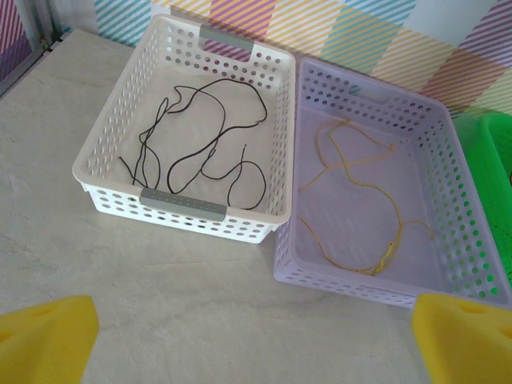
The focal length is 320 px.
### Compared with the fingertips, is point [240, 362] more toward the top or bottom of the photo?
Bottom

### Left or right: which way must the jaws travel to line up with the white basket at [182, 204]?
Left

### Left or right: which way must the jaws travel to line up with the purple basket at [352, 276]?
Right

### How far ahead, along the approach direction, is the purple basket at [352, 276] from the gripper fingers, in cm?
16.3 cm

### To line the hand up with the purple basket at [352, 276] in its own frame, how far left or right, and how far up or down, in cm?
Right by 9.5 cm and down by 12.8 cm

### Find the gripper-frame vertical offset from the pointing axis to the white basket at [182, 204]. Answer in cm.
Down by 6.3 cm

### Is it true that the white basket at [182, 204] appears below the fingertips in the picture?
No

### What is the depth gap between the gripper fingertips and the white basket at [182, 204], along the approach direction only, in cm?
18.6 cm

